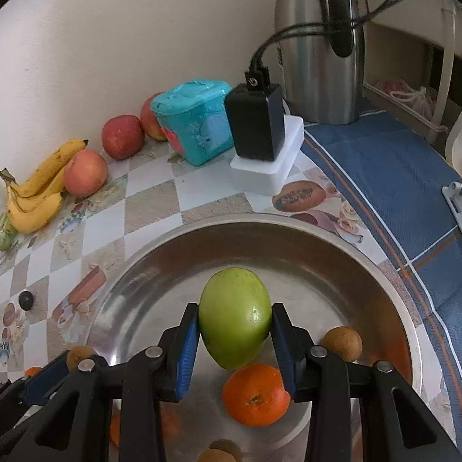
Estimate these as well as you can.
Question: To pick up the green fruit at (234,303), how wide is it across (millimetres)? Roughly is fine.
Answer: 35 mm.

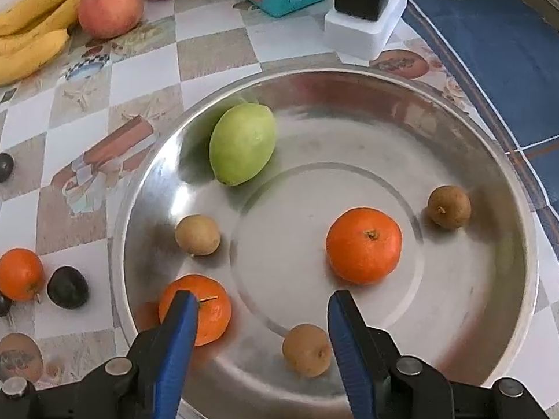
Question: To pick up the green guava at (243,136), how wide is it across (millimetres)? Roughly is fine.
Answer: 39 mm.

